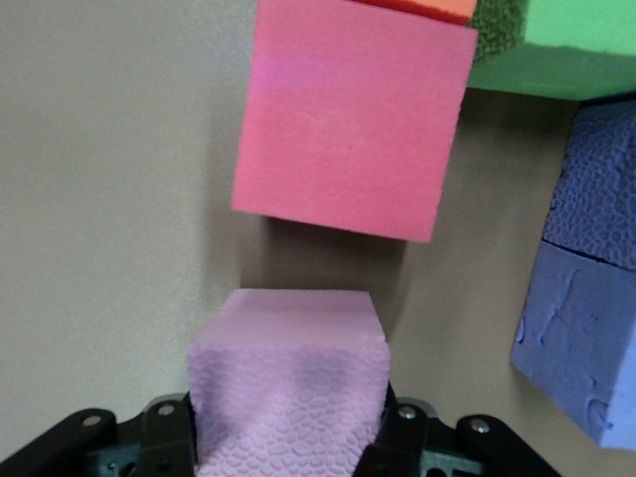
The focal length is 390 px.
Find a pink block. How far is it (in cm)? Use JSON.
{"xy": [359, 83], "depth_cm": 10.4}
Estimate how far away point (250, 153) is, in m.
0.11
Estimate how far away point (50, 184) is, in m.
0.16
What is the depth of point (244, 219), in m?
0.17
